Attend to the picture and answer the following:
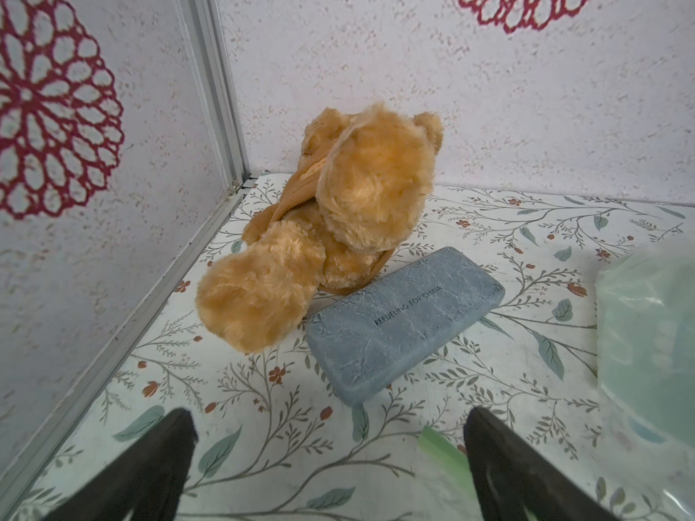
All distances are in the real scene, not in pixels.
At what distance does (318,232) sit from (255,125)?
325 mm

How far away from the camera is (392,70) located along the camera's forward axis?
389 millimetres

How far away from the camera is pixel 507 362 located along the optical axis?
236 millimetres

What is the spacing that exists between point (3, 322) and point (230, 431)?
198mm

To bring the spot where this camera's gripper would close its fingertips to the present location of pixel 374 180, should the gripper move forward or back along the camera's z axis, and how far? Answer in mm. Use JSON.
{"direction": "forward", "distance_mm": 39}

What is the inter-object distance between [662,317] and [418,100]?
1.117 feet

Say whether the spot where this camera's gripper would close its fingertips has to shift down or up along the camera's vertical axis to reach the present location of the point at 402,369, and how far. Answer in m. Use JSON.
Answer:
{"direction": "down", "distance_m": 0.023}

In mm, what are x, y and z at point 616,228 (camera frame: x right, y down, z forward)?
(312, -35, 352)

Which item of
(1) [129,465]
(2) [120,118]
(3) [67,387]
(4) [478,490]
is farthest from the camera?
(2) [120,118]

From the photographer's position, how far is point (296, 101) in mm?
436

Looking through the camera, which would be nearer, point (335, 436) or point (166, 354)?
point (335, 436)

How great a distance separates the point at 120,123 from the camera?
0.288 metres

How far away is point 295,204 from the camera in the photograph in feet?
0.825

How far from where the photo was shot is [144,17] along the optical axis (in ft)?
0.979

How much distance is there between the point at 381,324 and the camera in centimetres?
22.1

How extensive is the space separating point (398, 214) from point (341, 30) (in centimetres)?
34.3

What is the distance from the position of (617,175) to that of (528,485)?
0.510 m

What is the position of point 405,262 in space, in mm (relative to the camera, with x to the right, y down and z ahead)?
(61, 2, 319)

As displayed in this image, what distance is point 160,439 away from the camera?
0.078 meters

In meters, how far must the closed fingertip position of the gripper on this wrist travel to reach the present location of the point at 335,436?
0.121

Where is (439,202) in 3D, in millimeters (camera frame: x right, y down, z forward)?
(124, -74, 401)

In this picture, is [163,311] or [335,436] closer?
[335,436]

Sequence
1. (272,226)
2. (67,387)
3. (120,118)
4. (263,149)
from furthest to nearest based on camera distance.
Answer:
(263,149) > (120,118) > (67,387) > (272,226)

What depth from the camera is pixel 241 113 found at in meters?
0.461

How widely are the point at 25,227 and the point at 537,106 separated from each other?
554mm

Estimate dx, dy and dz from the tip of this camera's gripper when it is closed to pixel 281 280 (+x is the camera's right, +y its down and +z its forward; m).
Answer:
(-0.040, -0.038, 0.093)

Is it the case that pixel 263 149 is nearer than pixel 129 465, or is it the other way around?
pixel 129 465
